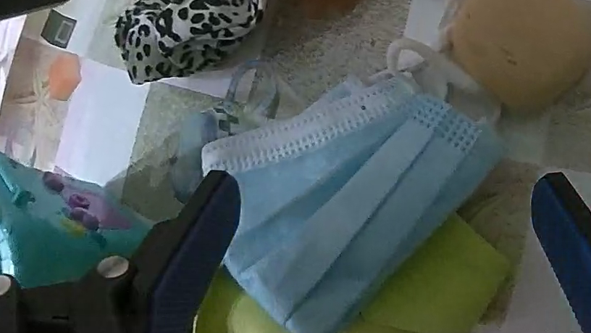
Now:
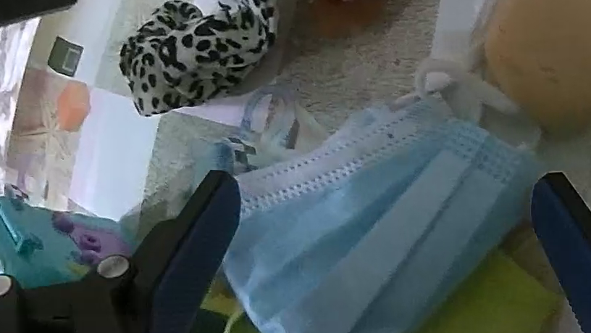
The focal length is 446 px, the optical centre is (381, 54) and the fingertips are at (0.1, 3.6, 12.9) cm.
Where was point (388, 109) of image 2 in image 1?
[362, 84]
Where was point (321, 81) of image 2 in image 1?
[302, 57]
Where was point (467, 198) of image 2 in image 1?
[429, 164]
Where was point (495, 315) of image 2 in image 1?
[453, 275]
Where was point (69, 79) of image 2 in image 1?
[61, 50]
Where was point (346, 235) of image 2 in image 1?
[319, 193]
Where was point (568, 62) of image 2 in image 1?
[529, 49]
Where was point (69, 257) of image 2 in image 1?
[60, 212]
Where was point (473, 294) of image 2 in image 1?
[432, 254]
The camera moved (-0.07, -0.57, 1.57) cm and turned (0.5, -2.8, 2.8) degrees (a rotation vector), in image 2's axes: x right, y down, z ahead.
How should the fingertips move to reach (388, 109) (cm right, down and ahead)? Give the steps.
Match in image 1: (362, 84)
Lens distortion: small
Without the rotation = (362, 84) rotated by (-0.5, 2.8, -2.8) degrees = (385, 88)
Shift in y = 88 - 109 = -21 px
Pixels from centre = 88 - 54 = 34 px
Depth = (focal length * move down - pixels from centre * move ahead) / shift = (446 * (-0.57) - 34 * 1.57) / (-21) = (-254.22 - 53.38) / (-21) = -307.6 / (-21) = 14.6 cm
Right of the camera = (x - centre x) * depth / focal length = (388 - 381) * 14.6 / 446 = 0.2 cm
Down from the camera = (y - centre y) * depth / focal length = (109 - 54) * 14.6 / 446 = 1.8 cm
Offset = (right, down, depth) - fingertips = (0.2, 1.8, 14.6) - (0.1, 3.6, 12.9) = (0.1, -1.8, 1.7) cm
Between the fingers? no
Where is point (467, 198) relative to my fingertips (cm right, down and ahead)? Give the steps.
Match in image 1: (429, 164)
Lens distortion: too large to triangulate
Depth by eye ~ 11.4 cm
Right of the camera ~ 2.3 cm
Down from the camera ~ 3.9 cm
Offset = (right, down, depth) - fingertips = (2.3, 3.9, 11.4) - (0.1, 3.6, 12.9) = (2.2, 0.3, -1.5) cm
Between the fingers? maybe
